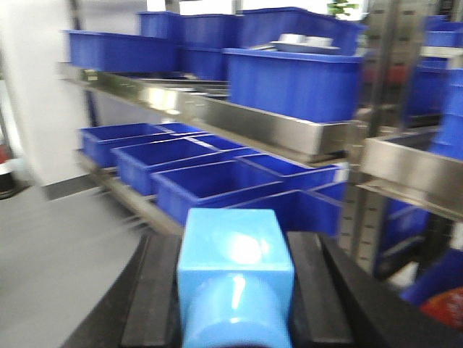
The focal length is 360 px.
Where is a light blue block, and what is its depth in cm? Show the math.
Location: (234, 279)
Edge pixels: (177, 278), (294, 278)
Apparent size = 294 - 177 = 117 px
Real size: about 3.0 cm
Distance from the camera = focal length * real size / apparent size = 360 * 3.0 / 117 = 9.2 cm
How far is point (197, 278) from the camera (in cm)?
9.3
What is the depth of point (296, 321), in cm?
8.8
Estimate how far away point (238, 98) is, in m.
1.042
